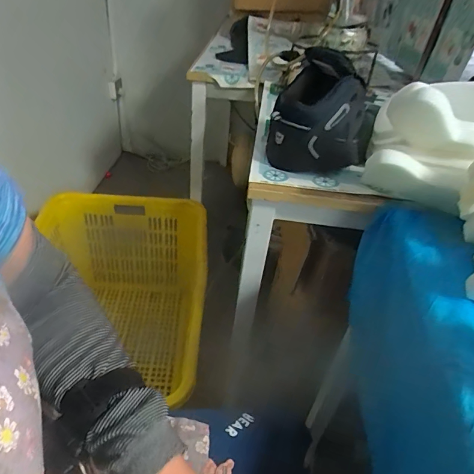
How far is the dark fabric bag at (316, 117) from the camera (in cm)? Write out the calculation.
Edge pixels: (317, 46), (317, 173)
Real size ≈ 20.5 cm
Size in the image = 173 - 46 = 127 px
Focal length ≈ 380 px
Depth = focal length · real size / size in the image = 380 · 20.5 / 127 = 61.3 cm
